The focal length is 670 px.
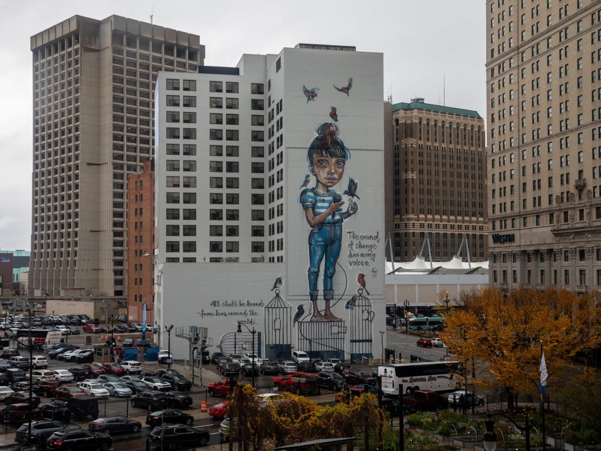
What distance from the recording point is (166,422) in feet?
150

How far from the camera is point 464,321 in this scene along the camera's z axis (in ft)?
187

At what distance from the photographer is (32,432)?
41.5 metres

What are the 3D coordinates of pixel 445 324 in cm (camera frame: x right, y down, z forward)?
(1386, 951, 6400)

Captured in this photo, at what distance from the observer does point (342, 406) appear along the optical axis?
35.4m

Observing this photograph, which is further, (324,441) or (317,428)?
(317,428)

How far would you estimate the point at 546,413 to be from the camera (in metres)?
49.0

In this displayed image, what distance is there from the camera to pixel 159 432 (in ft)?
133

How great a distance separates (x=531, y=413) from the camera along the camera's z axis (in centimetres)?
4769

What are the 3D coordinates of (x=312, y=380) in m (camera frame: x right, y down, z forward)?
(1.04, 14.04, 60.24)

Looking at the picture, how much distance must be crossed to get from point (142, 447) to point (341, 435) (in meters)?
14.0

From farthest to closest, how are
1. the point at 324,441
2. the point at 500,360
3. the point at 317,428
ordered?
the point at 500,360 > the point at 317,428 > the point at 324,441

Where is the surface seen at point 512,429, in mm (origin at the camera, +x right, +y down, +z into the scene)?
(13851, 13285, 43685)

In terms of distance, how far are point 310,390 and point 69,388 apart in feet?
68.2

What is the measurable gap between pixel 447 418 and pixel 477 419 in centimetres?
460

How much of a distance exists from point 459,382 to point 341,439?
31496 millimetres

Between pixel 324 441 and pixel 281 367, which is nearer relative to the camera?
pixel 324 441

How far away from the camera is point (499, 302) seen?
70.5 meters

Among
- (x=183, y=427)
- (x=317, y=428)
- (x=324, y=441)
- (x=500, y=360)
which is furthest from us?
(x=500, y=360)

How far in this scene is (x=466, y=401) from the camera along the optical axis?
5330 cm

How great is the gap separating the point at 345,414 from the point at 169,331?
151 ft

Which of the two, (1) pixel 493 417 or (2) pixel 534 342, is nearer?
(1) pixel 493 417

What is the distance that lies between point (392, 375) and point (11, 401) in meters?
31.5
